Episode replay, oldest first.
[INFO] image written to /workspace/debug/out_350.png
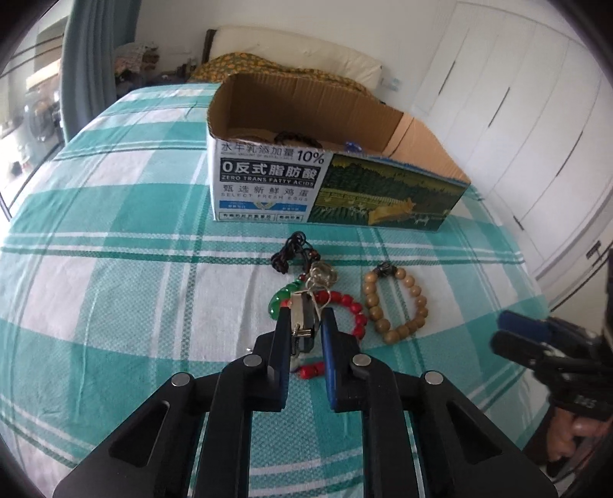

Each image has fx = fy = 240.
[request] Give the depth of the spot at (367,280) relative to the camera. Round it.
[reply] I'd say 19 cm.
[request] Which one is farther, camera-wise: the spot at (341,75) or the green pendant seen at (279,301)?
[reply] Farther: the spot at (341,75)
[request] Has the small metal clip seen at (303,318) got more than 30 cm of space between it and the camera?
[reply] no
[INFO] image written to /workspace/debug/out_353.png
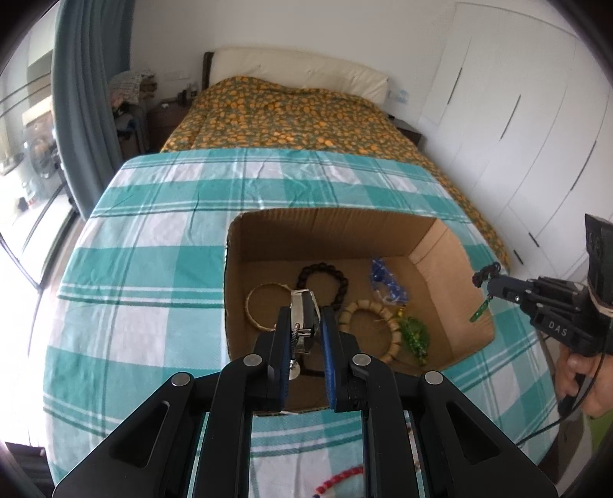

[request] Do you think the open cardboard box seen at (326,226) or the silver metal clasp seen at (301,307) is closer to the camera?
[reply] Looks like the silver metal clasp.
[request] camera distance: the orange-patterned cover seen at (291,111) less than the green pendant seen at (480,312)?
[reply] no
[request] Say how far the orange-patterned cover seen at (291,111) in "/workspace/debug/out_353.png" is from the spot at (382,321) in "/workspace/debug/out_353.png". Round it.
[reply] Close to 175 cm.
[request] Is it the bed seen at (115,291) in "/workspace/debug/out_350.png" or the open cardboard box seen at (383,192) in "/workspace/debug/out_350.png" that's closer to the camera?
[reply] That's the bed.
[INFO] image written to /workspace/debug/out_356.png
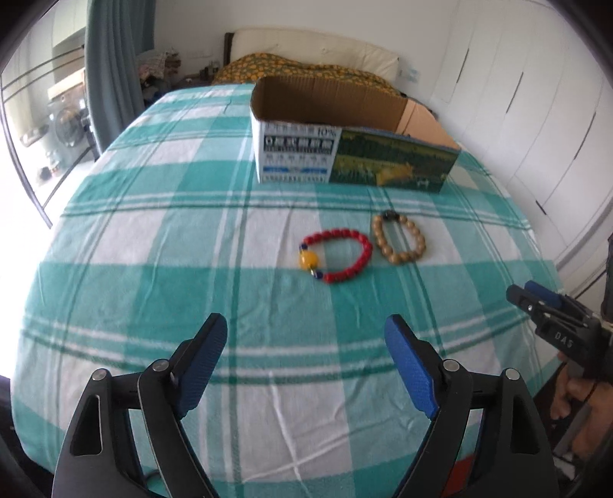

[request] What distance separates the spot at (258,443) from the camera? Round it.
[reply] Somewhere near 12 cm.
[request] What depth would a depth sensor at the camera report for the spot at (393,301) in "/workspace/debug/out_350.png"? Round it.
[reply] Close to 20 cm.
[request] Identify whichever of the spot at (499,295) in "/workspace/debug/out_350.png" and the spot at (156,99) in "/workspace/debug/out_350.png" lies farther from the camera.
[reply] The spot at (156,99) in "/workspace/debug/out_350.png", it's more distant.
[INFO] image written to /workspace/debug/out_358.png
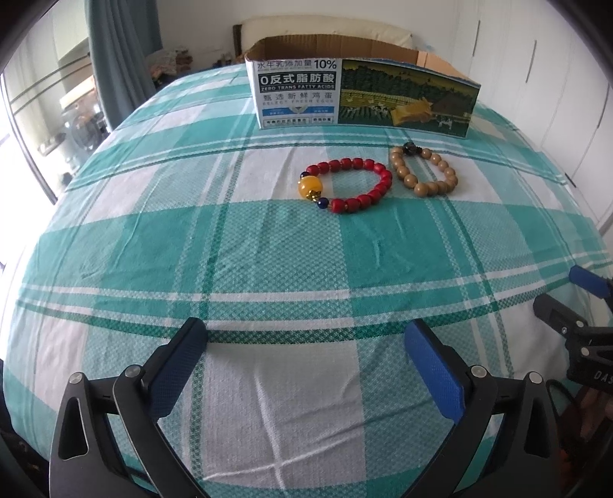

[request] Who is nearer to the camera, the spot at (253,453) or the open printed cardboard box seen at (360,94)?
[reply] Should be the spot at (253,453).
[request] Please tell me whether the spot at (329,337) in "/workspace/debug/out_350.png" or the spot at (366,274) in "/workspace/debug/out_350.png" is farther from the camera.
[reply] It would be the spot at (366,274) in "/workspace/debug/out_350.png".
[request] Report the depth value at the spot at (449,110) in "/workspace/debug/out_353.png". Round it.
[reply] That's 179 cm.
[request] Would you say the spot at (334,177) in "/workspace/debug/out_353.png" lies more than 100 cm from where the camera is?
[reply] no
